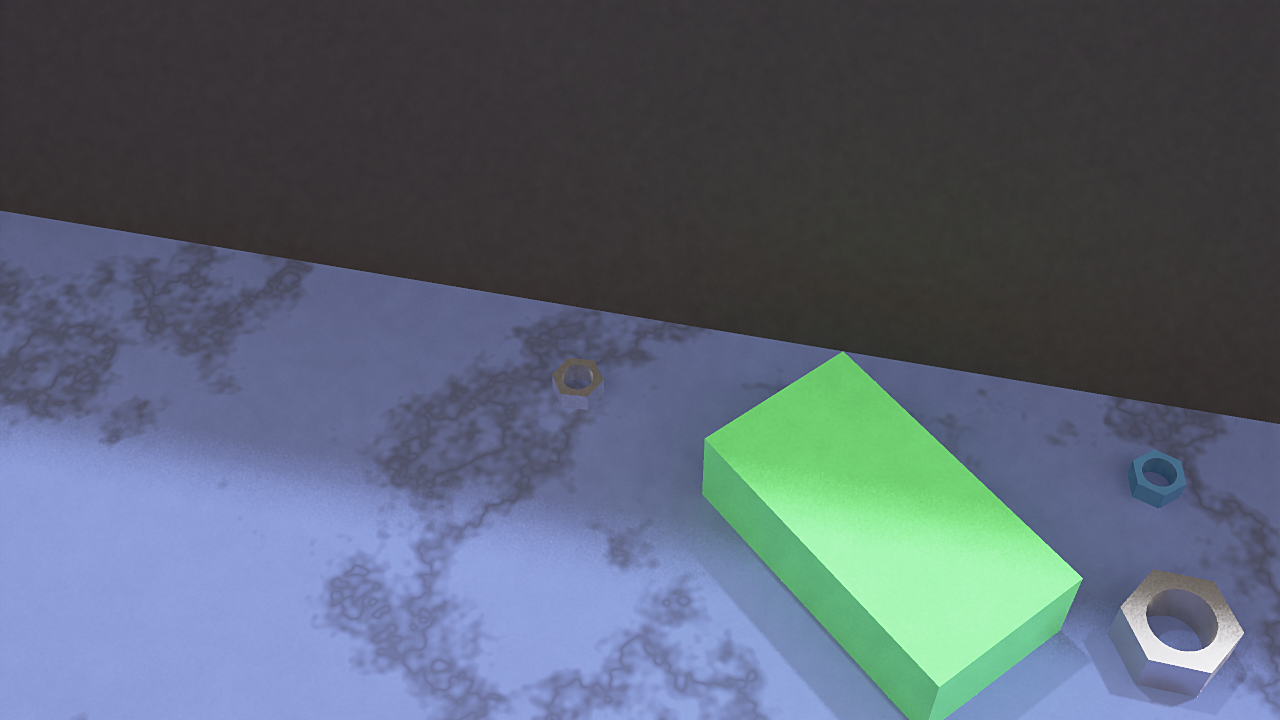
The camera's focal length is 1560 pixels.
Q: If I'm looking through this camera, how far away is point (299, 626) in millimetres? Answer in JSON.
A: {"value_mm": 297}
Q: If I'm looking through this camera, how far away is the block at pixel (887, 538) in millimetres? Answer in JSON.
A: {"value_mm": 285}
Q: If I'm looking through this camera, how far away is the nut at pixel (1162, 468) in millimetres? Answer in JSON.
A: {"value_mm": 315}
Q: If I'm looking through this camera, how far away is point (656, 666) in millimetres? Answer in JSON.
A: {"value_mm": 291}
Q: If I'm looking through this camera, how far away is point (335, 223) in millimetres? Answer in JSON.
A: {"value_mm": 340}
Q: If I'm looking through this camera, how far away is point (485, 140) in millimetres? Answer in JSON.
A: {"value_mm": 309}
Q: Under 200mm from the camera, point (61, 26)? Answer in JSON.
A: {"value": false}
